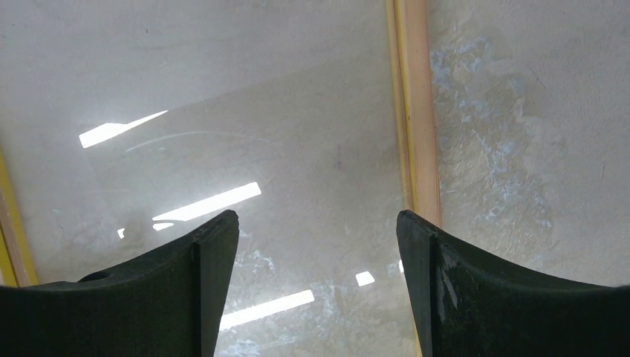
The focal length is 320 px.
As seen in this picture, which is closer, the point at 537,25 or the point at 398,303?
the point at 537,25

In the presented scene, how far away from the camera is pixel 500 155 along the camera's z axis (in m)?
0.207

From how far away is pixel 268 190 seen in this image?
22.7 cm

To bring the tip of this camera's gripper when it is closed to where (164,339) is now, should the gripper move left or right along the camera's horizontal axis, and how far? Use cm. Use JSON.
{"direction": "left", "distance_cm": 3.7}

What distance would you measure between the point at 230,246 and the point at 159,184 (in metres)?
0.131

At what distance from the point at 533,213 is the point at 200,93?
0.237 meters

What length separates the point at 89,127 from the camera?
233mm

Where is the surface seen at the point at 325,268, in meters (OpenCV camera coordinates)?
(0.003, 0.061, 0.233)

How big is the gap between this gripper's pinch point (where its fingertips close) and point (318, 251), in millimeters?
88

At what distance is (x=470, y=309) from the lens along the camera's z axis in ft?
0.255

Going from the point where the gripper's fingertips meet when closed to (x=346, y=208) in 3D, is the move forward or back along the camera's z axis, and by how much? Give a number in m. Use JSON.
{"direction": "forward", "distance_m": 0.074}

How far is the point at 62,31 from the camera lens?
223mm

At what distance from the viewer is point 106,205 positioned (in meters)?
0.242

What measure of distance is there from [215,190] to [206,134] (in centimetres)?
4.0

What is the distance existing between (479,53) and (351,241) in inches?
5.75

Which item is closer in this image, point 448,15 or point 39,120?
point 448,15

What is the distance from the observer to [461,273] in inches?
3.25

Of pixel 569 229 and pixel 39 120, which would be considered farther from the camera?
pixel 39 120

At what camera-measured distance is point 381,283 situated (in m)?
0.230

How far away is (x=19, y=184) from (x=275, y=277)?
0.694ft

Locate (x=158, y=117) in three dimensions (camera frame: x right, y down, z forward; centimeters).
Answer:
(-11.5, -4.7, 22.7)

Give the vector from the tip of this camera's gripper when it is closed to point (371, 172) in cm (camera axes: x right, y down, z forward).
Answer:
(3.6, -2.3, 6.8)

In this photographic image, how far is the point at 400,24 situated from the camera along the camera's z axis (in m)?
0.199

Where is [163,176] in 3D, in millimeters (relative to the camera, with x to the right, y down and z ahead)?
(-114, -5, 234)

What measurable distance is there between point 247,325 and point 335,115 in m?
0.171
